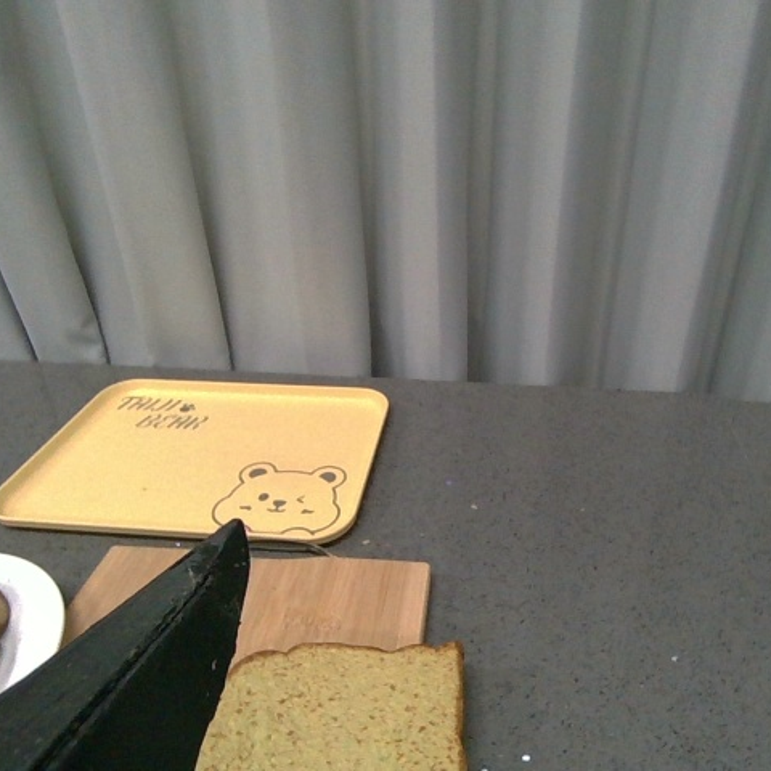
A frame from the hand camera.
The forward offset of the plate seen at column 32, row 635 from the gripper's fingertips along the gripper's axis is 0.191 m.
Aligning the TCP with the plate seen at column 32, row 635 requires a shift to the left.
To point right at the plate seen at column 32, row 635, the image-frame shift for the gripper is down.
